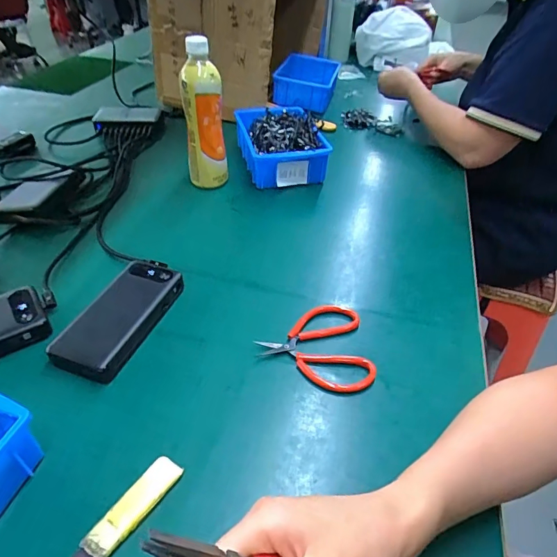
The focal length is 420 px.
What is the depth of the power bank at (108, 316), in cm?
46.5
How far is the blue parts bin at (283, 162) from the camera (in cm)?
76.3
